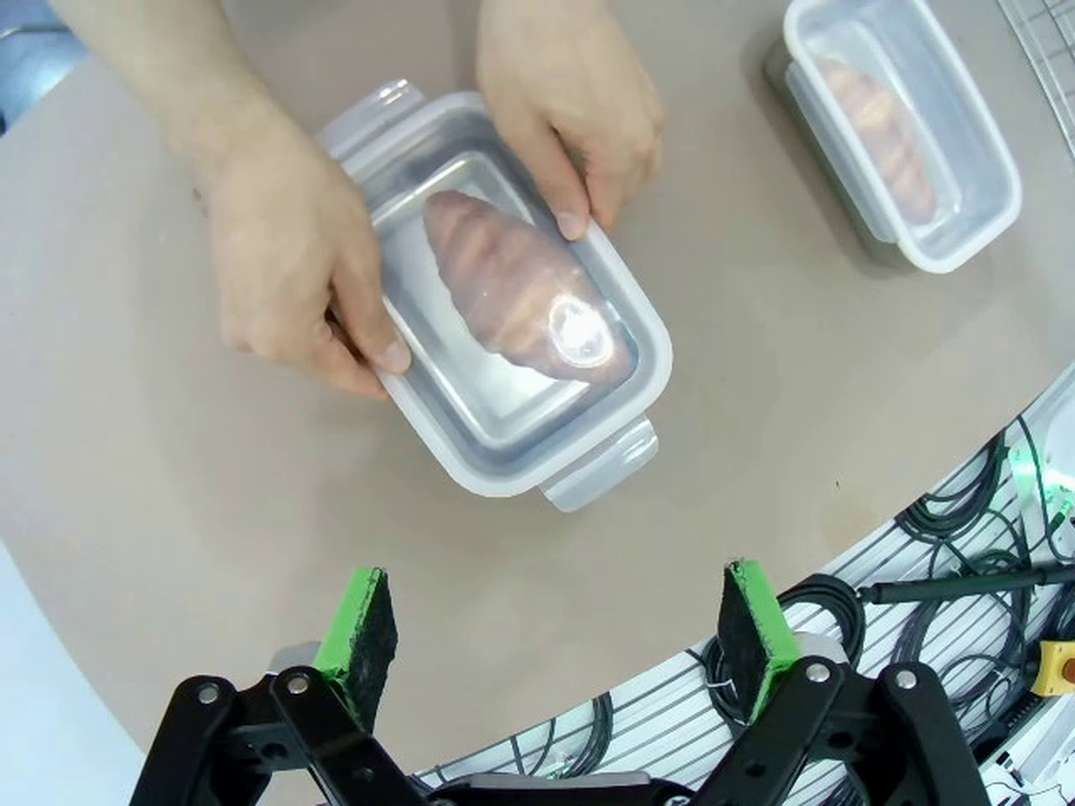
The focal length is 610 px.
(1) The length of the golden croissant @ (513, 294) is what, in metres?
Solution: about 0.133 metres
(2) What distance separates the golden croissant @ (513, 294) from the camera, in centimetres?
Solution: about 31.1 centimetres
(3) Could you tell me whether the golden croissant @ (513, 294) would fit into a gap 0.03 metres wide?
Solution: no
